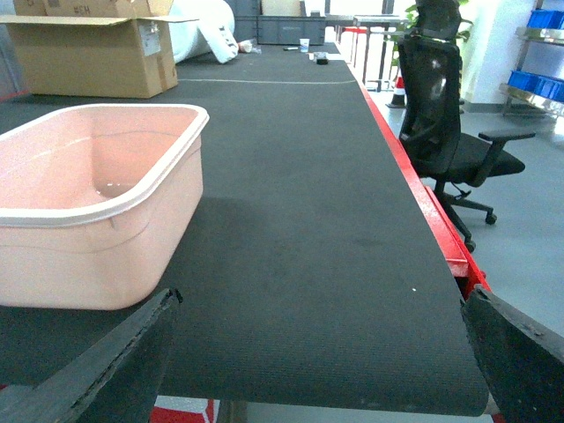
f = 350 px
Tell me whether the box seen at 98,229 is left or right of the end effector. Left.
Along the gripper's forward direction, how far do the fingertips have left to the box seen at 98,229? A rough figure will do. About 0.17 metres.
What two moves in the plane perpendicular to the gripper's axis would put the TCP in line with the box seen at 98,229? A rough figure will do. Left: 0.17 metres / down: 0.08 metres.
